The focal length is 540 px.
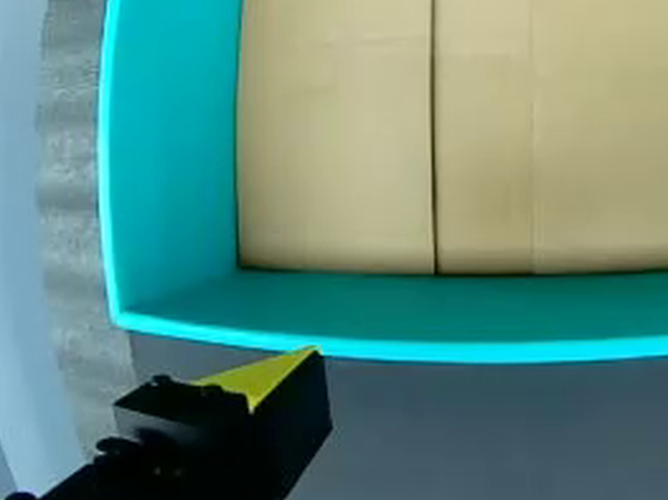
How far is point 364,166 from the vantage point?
350mm

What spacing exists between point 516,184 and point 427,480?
9.26 inches

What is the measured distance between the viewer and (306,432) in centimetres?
10.7

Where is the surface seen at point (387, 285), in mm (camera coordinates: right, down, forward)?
(32, 22, 329)

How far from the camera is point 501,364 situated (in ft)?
1.143

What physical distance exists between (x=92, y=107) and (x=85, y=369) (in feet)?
0.798

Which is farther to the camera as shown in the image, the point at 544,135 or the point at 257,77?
the point at 257,77

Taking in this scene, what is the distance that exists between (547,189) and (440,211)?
0.229 feet

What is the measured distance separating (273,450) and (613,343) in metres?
0.157

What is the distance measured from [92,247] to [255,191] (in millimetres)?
192

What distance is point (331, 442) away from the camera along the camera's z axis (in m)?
0.405

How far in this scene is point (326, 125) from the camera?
0.355 meters

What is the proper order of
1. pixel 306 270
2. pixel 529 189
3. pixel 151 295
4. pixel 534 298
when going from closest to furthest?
pixel 534 298 → pixel 151 295 → pixel 529 189 → pixel 306 270

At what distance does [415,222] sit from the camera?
34.4 centimetres

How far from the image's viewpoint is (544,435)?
0.348 metres

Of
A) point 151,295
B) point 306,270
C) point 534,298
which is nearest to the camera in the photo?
point 534,298

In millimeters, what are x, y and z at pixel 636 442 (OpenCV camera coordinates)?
(202, 150, 327)

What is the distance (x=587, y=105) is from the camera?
0.976 feet

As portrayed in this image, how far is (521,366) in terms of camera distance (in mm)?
344

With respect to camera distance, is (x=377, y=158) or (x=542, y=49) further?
(x=377, y=158)

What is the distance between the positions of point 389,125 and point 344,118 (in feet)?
0.105

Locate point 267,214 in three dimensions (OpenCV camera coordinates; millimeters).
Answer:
(-47, -23, 379)

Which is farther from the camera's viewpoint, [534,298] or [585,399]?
[585,399]
